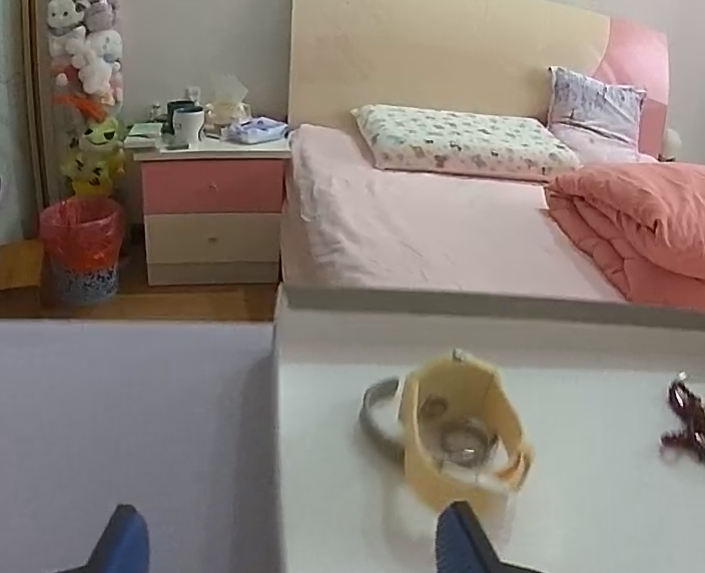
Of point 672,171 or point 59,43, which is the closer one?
point 672,171

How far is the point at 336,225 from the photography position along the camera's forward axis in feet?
4.415

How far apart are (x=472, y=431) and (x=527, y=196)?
148.6cm

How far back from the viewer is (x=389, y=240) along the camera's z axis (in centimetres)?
127.6

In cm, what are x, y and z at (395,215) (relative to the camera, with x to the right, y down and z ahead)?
(9.9, -16.4, 141.7)

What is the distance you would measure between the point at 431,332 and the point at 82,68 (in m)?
1.749

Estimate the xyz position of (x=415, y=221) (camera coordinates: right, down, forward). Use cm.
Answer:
(14.3, -14.9, 140.0)

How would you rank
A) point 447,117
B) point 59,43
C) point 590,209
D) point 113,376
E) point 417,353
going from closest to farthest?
point 113,376
point 417,353
point 590,209
point 59,43
point 447,117

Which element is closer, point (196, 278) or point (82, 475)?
point (82, 475)

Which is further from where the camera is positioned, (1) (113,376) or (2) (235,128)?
(2) (235,128)

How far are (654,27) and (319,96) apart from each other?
1.410 meters

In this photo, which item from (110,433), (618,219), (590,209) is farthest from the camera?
(590,209)

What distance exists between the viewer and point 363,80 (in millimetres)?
2007

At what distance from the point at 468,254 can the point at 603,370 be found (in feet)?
3.042

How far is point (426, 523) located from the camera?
226mm

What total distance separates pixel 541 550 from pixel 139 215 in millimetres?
1896

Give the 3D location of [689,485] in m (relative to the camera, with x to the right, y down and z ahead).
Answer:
(0.167, 0.090, 0.257)

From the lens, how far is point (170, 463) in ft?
0.795

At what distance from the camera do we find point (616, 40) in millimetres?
2084

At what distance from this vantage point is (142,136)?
1733mm

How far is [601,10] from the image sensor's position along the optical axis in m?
2.083

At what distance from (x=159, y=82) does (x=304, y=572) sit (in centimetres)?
203.5

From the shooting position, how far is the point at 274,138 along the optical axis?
1.869 m
